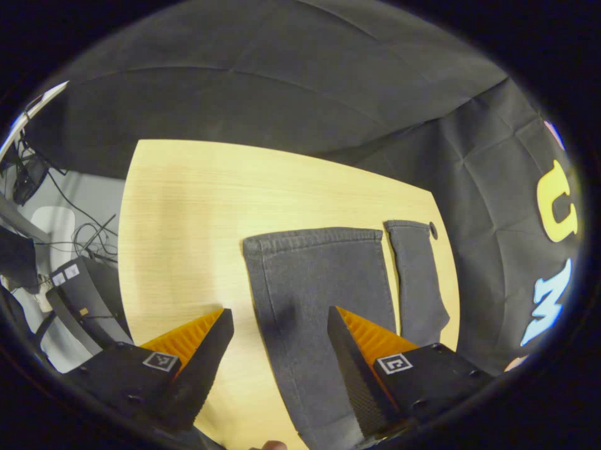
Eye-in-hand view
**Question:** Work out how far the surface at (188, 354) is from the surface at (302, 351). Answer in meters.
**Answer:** 0.152 m

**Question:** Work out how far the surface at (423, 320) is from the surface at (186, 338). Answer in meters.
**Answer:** 0.431 m

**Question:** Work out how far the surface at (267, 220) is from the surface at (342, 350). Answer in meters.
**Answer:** 0.172 m

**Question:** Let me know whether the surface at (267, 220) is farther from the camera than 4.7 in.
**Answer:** Yes

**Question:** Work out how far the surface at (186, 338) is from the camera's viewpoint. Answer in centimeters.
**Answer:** 8.0 cm

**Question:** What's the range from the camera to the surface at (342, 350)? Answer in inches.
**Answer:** 3.6 in

